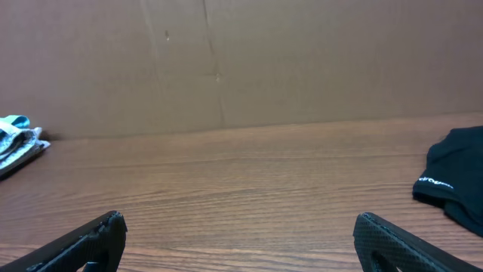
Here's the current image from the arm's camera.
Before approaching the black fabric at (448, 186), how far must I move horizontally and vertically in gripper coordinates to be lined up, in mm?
right by 283 millimeters / down by 129 millimeters
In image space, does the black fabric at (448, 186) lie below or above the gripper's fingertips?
above
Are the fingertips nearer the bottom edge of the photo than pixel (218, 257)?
no
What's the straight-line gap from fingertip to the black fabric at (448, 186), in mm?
approx. 370 millimeters
